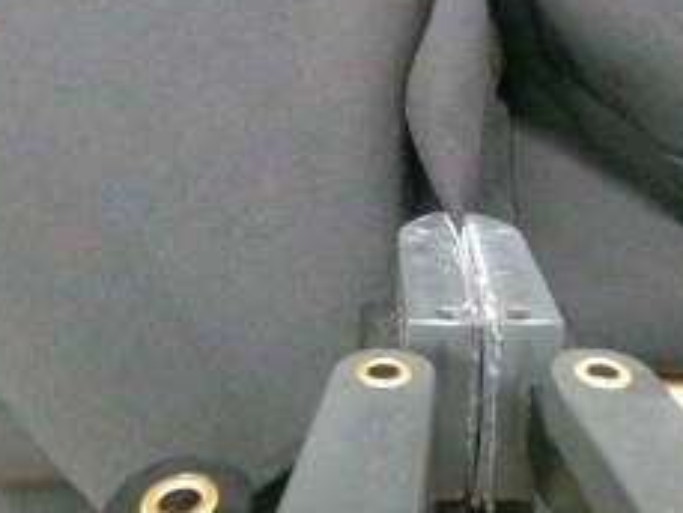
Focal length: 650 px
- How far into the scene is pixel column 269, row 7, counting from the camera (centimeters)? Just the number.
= 17.5
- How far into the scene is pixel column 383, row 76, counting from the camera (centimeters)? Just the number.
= 16.0
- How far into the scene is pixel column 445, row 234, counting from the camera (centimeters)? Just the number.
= 11.1
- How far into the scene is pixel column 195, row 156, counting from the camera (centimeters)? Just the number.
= 16.5
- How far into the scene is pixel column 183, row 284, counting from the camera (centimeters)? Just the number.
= 14.8
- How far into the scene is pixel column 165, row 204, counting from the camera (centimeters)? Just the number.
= 16.1
